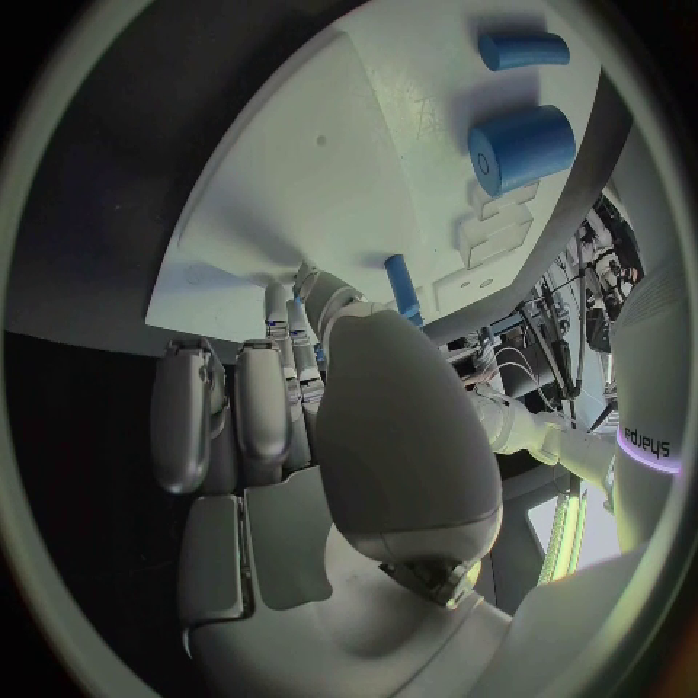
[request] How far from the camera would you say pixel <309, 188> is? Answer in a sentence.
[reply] It's 3.4 inches away.
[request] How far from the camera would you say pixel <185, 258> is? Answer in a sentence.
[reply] It's 4.2 inches away.
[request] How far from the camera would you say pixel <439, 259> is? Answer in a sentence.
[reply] It's 7.1 inches away.
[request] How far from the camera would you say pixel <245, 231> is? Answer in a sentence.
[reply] It's 3.7 inches away.
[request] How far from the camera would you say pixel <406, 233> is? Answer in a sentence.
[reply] It's 5.3 inches away.
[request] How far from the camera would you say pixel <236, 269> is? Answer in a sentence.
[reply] It's 4.5 inches away.
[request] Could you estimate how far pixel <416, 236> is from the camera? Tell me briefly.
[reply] Estimated at 5.5 inches.
